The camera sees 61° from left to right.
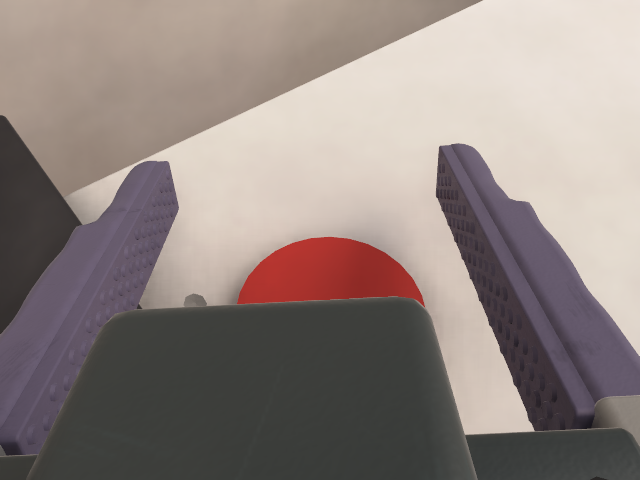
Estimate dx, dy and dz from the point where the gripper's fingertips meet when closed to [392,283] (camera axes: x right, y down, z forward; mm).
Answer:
(28, 34, 10)

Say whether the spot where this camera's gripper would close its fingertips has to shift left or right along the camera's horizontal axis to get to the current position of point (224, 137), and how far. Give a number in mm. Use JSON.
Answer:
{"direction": "left", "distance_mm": 36}

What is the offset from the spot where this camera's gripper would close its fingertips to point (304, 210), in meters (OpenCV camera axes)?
(-0.001, 0.008, 0.039)

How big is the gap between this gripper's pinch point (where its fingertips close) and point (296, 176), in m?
0.05

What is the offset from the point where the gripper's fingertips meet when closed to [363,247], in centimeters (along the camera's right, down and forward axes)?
(2.0, 2.2, 1.9)

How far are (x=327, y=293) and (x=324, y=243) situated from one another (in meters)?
0.02

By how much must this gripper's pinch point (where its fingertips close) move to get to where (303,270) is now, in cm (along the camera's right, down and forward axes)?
(-0.1, 2.9, 1.2)

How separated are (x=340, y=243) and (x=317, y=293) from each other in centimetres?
2.2

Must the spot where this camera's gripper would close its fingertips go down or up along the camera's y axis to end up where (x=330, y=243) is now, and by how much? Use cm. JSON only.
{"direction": "down", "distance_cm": 2.0}

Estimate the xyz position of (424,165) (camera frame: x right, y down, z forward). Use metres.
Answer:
(0.043, -0.031, 0.223)

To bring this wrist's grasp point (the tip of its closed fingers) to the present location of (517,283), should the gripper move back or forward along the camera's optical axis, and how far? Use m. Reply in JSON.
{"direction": "back", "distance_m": 0.064}

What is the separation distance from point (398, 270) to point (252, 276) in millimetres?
48

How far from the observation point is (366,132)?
0.771 feet

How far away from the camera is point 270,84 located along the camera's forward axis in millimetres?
1246

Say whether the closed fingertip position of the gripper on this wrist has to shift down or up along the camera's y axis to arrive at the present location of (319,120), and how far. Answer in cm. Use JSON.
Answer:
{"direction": "up", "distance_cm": 3.3}

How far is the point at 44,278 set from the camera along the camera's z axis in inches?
4.44

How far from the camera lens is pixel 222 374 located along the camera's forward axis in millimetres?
43

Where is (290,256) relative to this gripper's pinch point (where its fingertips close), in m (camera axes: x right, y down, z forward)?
(-0.005, 0.025, 0.015)

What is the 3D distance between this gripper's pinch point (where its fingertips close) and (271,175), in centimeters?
5.2

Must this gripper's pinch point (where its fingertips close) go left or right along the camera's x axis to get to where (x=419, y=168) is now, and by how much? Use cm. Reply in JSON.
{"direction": "right", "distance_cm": 4.5}
